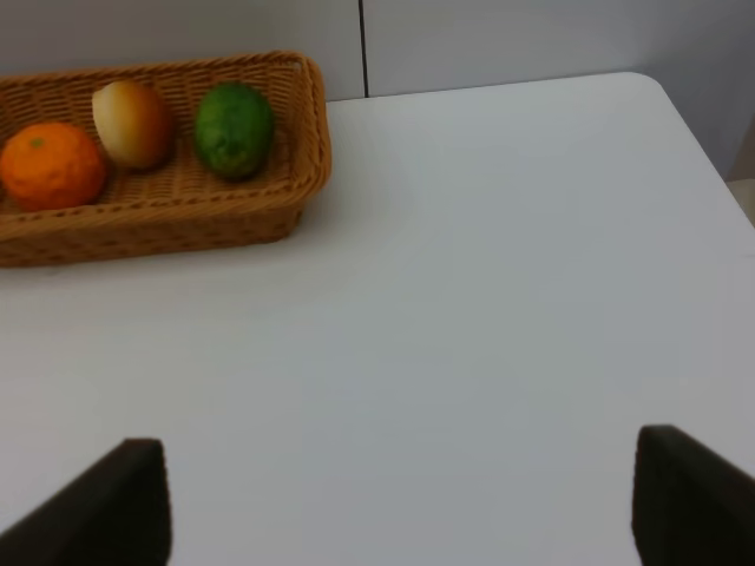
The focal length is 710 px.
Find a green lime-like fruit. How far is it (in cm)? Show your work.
Location: (234, 126)
Edges: (234, 83), (234, 178)
Span in pixels = 178 - 83 = 95 px
Real span ~ 6.6 cm
Depth = focal length * real span / span in pixels = 710 * 6.6 / 95 = 49.3 cm
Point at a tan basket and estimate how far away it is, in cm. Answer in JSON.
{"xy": [177, 206], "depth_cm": 44.4}
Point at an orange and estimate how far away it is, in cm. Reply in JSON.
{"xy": [51, 162], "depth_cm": 47.8}
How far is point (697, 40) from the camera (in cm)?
60.6
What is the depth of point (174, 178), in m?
0.541
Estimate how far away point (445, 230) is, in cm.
50.1
